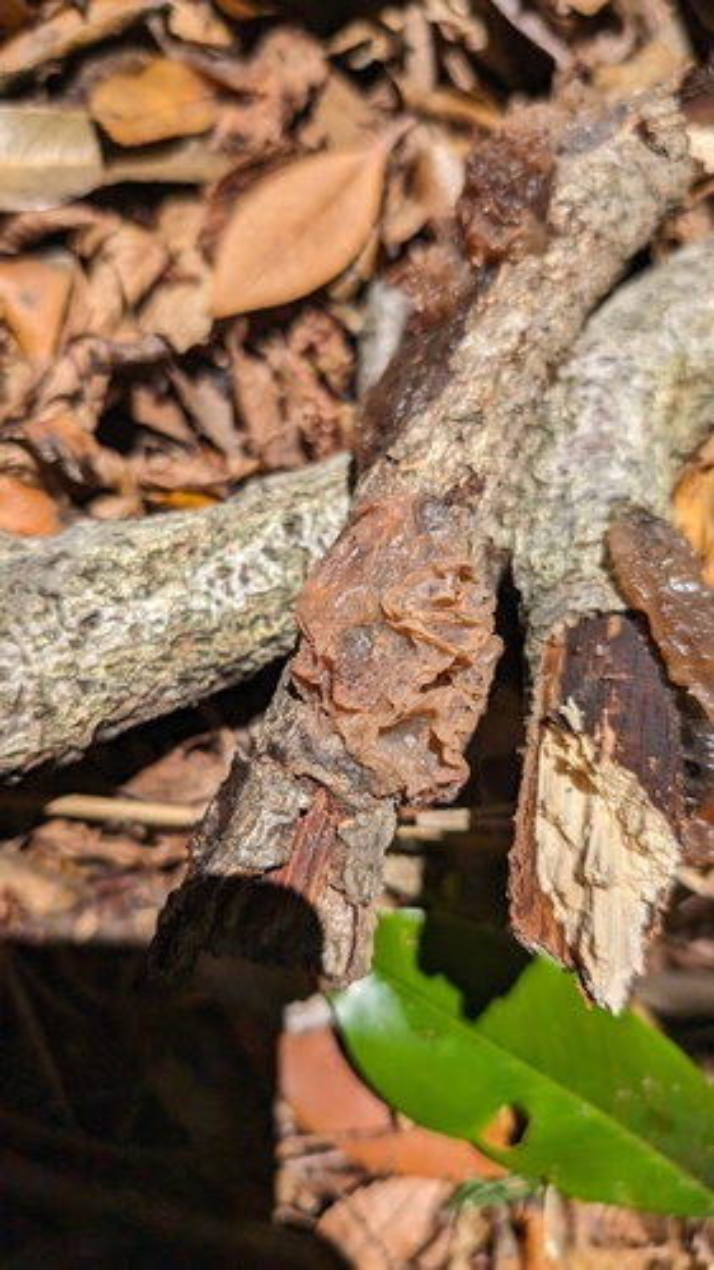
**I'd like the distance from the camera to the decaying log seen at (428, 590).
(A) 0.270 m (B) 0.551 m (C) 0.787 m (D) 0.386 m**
A

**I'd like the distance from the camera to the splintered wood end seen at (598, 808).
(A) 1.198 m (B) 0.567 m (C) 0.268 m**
C

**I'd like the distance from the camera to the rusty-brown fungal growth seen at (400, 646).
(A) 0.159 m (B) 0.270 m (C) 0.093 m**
B

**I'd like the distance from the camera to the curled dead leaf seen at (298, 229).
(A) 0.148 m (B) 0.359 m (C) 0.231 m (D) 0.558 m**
B

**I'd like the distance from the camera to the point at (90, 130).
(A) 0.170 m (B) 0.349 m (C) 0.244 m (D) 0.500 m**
B

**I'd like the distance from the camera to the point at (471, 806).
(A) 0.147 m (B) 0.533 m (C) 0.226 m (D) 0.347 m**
D

